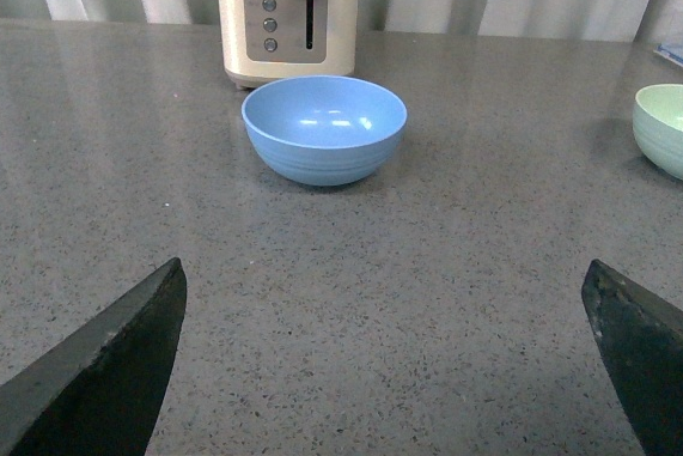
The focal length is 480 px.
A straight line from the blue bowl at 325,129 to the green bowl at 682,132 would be 29.7 cm long.
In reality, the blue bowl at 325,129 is 11.8 cm wide.
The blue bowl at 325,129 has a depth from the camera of 45.2 cm.
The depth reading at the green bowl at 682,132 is 38.1 cm.
